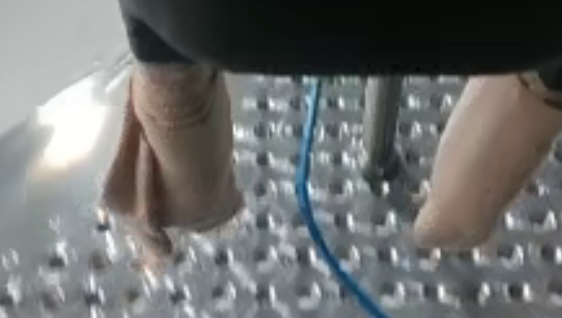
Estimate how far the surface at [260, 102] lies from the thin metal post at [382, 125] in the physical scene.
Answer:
Around 61 mm, point to point.
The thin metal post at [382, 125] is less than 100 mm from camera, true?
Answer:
no
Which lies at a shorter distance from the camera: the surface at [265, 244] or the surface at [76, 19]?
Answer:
The surface at [265, 244] is nearer the lens.
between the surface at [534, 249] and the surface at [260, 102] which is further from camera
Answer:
The surface at [260, 102] is deeper.
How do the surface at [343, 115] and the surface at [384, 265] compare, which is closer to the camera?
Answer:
It's the surface at [384, 265].
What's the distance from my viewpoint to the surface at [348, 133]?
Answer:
Approximately 307 mm.
